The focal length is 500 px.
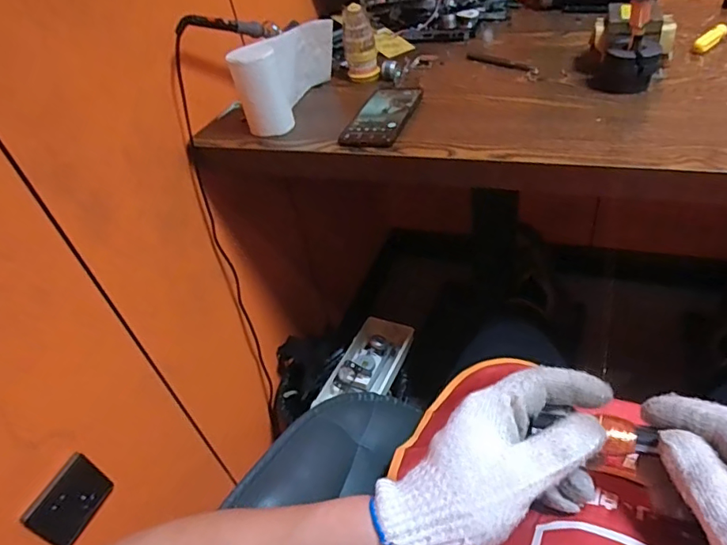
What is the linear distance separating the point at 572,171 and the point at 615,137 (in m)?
0.682

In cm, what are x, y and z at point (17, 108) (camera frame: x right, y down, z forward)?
(-30.2, -14.4, 46.8)

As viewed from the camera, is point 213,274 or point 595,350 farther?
point 595,350

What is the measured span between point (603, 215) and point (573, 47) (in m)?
0.566

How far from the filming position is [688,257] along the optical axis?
43.29 inches

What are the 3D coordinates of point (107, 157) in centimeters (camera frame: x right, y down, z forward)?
(-28.2, -12.9, 58.6)

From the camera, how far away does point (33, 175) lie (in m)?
0.499

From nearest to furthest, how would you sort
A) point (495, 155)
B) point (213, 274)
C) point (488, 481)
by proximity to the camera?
point (488, 481), point (495, 155), point (213, 274)

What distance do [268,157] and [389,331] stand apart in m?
0.404

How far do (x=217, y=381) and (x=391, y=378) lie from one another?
310mm

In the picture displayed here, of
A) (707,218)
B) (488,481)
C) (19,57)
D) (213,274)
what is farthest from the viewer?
(707,218)

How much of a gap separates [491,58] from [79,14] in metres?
0.544

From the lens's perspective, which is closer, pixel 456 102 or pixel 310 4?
pixel 456 102

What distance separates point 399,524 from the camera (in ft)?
0.951

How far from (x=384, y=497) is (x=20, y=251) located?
45.5 centimetres

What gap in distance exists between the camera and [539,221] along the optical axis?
4.226 ft

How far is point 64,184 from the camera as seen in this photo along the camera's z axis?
1.766 ft

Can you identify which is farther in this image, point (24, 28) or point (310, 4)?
point (310, 4)

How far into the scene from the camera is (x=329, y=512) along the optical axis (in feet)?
1.025

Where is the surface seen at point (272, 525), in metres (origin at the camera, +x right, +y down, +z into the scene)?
(-0.056, 0.159, 0.319)

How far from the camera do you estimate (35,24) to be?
47.8cm

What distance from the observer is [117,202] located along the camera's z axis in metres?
0.615

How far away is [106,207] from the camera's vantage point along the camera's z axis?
0.602m
